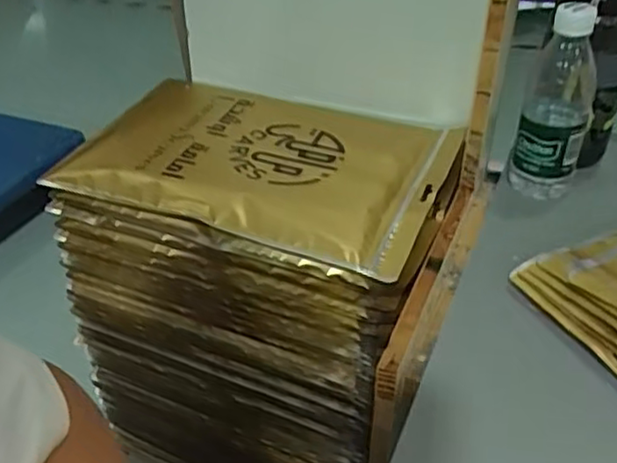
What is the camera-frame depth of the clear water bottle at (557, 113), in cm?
62.4
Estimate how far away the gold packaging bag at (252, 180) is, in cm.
66.4
